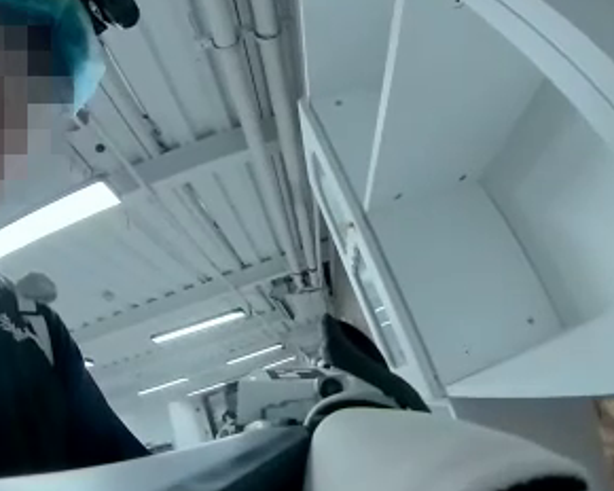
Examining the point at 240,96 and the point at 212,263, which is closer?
the point at 240,96

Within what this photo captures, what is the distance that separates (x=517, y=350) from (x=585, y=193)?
253 mm

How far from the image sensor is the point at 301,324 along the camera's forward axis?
4084 millimetres

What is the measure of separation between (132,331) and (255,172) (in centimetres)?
261.7

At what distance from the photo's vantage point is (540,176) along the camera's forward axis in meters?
0.408

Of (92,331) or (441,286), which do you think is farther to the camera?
(92,331)

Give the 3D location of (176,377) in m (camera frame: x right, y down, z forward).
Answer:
(-1.851, 1.826, 4.123)

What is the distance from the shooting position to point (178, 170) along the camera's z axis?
1863 millimetres

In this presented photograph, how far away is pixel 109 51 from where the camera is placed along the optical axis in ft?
4.229

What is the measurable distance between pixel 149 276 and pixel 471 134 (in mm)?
3328

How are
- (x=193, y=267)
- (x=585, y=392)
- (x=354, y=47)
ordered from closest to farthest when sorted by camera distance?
(x=585, y=392) < (x=354, y=47) < (x=193, y=267)

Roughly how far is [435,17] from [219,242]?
2.954 m

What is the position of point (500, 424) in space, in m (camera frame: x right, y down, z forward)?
(0.281, 0.258, 0.376)

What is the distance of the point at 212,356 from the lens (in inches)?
165.21

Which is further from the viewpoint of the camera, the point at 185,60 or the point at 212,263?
the point at 212,263

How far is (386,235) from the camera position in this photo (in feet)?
1.707

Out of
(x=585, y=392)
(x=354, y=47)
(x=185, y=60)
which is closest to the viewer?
(x=585, y=392)

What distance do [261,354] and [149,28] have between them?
380.6 centimetres

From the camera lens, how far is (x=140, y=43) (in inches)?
52.03

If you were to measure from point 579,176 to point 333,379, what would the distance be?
16.03 inches

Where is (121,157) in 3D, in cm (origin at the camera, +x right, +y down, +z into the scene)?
(-104.0, -50.4, 166.8)

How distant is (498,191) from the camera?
51.3 cm

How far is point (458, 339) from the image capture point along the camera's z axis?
43.9cm
